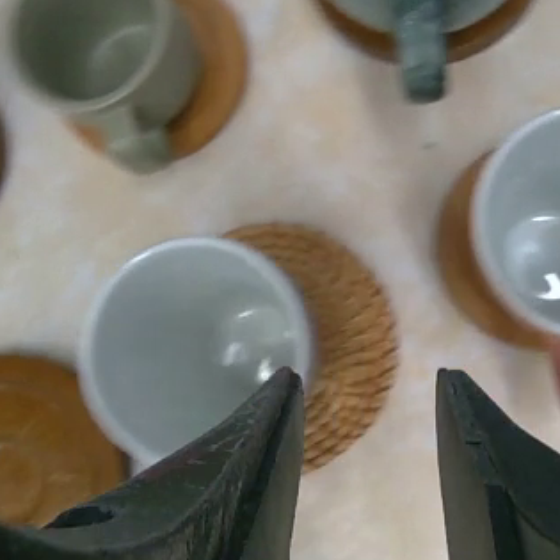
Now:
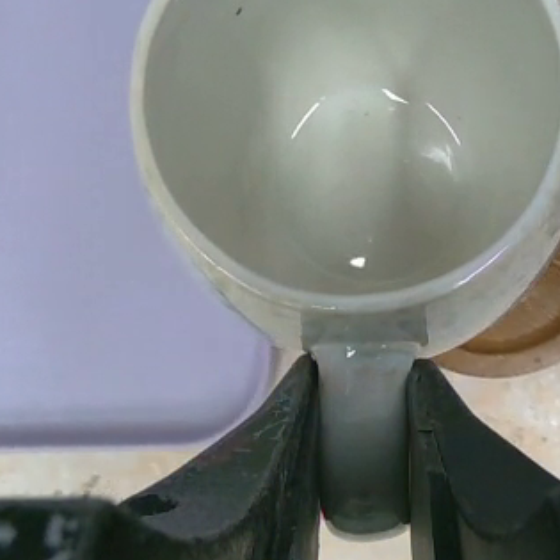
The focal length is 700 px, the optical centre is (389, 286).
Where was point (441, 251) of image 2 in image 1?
out of view
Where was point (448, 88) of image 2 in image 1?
out of view
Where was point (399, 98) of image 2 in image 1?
out of view
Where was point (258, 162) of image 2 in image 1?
out of view
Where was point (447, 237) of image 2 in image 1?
out of view
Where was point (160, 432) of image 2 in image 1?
out of view
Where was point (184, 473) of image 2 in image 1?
on the gripper
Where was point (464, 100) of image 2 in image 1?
out of view
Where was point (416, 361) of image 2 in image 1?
moved
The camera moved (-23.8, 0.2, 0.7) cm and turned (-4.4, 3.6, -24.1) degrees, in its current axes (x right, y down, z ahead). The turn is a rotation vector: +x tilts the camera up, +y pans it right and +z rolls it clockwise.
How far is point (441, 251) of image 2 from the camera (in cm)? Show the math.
Match in image 1: out of view, so can't triangulate
Depth by eye ≈ 16.2 cm
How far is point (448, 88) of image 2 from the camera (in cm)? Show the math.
Match in image 1: out of view, so can't triangulate
Depth by eye ≈ 15.5 cm
